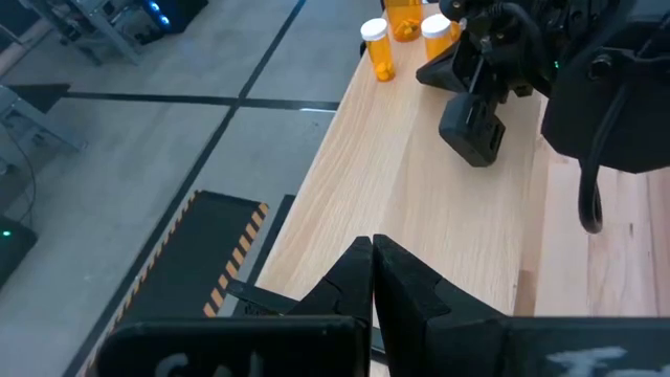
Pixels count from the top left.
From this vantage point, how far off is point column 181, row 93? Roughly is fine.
95 inches.

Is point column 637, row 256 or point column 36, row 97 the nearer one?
Point column 637, row 256.

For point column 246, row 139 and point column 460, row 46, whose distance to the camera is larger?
Point column 246, row 139.

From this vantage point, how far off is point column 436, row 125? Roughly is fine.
13 inches.

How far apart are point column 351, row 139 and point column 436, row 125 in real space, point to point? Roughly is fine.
3 inches.

